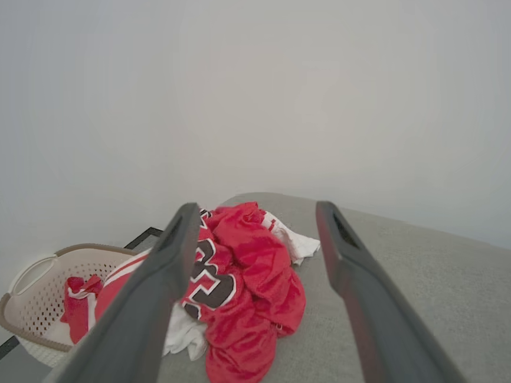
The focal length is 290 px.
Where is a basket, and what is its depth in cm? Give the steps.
Location: (31, 305)
Endpoints: (21, 343), (91, 244)
Apparent size = sqrt((91 - 21)^2 + (343 - 244)^2) = 121 px
Physical size: about 24.6 cm
Depth = focal length * physical size / apparent size = 290 * 24.6 / 121 = 59.0 cm
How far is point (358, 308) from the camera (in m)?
0.069
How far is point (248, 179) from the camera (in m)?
0.757
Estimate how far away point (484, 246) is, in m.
0.434
